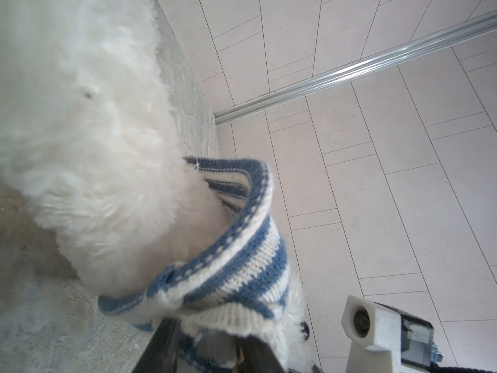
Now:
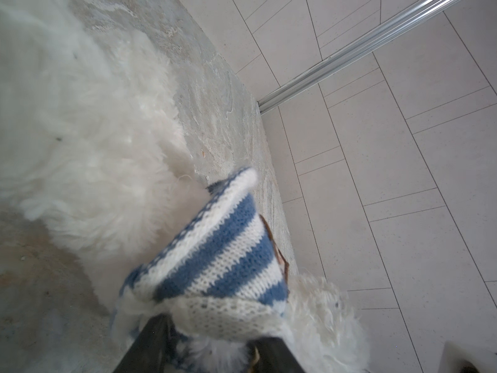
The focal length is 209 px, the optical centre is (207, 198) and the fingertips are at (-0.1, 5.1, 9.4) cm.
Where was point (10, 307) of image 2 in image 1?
out of view
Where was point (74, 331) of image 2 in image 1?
[47, 288]
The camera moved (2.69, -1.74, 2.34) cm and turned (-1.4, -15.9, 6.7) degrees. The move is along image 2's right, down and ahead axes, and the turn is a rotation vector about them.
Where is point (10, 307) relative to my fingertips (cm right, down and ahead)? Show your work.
Same point in image 1: out of view, so can't triangulate
Depth ~ 10.5 cm
Right of the camera ~ -9.9 cm
Down from the camera ~ 5.1 cm
Offset = (right, down, depth) - fingertips = (-9.9, 5.1, 10.5) - (-0.1, 5.1, 9.4) = (-9.8, 0.0, 1.1) cm
If I closed now, would that point be between the fingertips? no
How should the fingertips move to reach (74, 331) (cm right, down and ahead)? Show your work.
Same point in image 1: (47, 288)
Lens distortion: small
With the camera's turn undone = (47, 288) rotated by (1.4, 15.9, -6.7) degrees = (134, 282)
Disparity in x = 134 - 74 = 60 px
Pixels from centre = 134 - 207 = -73 px
Depth = (focal length * move right - pixels from centre * move ahead) / disparity = (209 * 2.69 - (-73) * 2.34) / 60 = (562.21 - (-170.82)) / 60 = 733.03 / 60 = 12.2 cm
Right of the camera ~ -7.7 cm
Down from the camera ~ 7.2 cm
Offset = (right, down, depth) - fingertips = (-7.7, 7.2, 12.2) - (-0.1, 5.1, 9.4) = (-7.6, 2.1, 2.8) cm
If I closed now, would that point be between the fingertips? no
